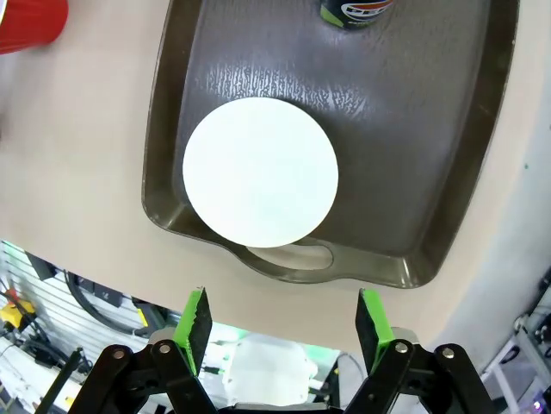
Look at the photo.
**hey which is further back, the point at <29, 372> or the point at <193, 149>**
The point at <29, 372>

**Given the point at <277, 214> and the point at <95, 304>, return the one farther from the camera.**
The point at <95, 304>

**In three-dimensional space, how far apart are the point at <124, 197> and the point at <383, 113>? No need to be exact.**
0.27 m

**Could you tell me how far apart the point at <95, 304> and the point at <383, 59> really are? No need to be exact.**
0.67 m

